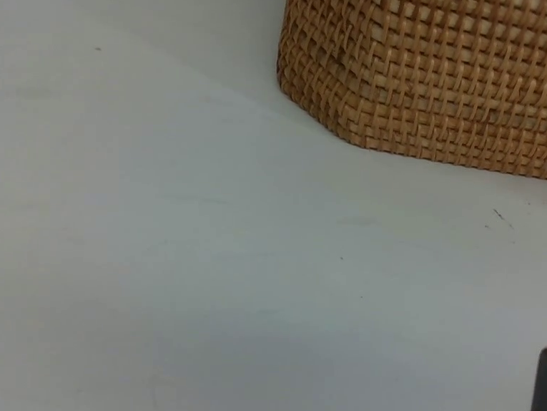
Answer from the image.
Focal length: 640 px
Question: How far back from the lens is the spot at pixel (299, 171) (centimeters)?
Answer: 30.4 cm

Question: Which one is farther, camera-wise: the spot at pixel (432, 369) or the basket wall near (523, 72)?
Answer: the basket wall near (523, 72)

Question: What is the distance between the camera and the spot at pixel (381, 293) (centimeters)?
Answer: 25.8 cm

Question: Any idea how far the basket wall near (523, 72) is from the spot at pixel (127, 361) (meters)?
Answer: 0.208 m

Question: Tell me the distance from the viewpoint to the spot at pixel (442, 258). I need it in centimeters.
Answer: 27.9 cm

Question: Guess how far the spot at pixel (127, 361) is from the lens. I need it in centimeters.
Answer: 21.6 cm

